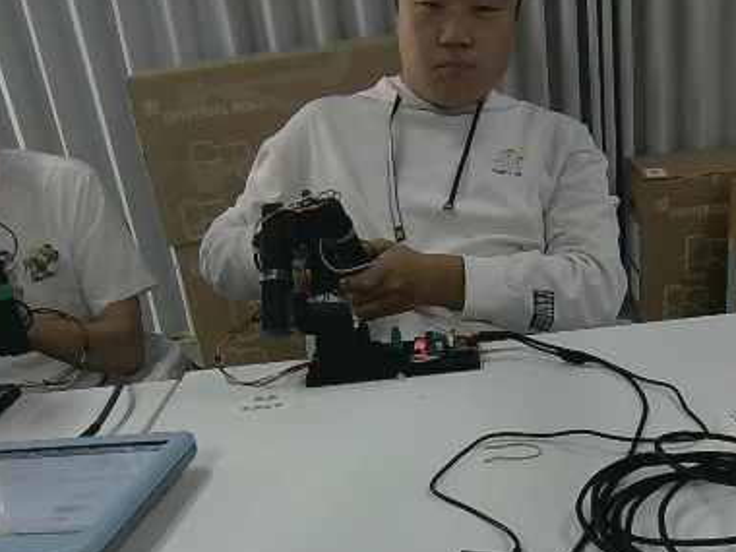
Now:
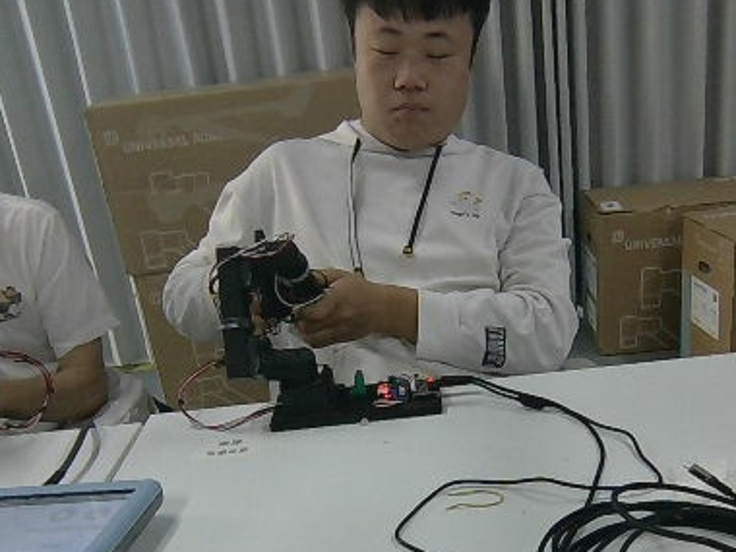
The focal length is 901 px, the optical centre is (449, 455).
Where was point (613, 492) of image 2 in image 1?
[656, 444]
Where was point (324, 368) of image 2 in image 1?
[360, 324]
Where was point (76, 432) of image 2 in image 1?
[111, 389]
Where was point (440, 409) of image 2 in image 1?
[478, 364]
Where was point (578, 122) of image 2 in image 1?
[622, 88]
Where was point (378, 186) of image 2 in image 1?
[418, 143]
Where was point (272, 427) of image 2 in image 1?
[307, 382]
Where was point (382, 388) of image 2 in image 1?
[419, 343]
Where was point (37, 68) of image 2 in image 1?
[79, 40]
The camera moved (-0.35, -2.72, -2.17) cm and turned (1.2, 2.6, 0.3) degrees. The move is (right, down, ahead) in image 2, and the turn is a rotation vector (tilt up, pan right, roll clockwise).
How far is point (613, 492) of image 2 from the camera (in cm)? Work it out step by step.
Match in image 1: (656, 444)
Lens distortion: small
With the camera's turn undone = (656, 444) rotated by (-1.2, -2.6, -0.3) degrees = (613, 462)
Parallax in y = 462 - 492 = -30 px
Pixels from centre = 462 - 455 = 7 px
Depth = (focal length * move down - pixels from centre * move ahead) / parallax = (901 * (-2.72) - 7 * (-2.17)) / (-30) = (-2450.72 - (-15.19)) / (-30) = -2435.53 / (-30) = 81.2 cm
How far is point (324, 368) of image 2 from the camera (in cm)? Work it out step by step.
Match in image 1: (360, 324)
Lens distortion: small
With the camera's turn undone = (360, 324) rotated by (-1.2, -2.6, -0.3) degrees = (318, 343)
Parallax in y = 343 - 368 = -25 px
Pixels from centre = 343 - 455 = -112 px
Depth = (focal length * move down - pixels from centre * move ahead) / parallax = (901 * (-2.72) - (-112) * (-2.17)) / (-25) = (-2450.72 - 243.04) / (-25) = -2693.76 / (-25) = 107.8 cm
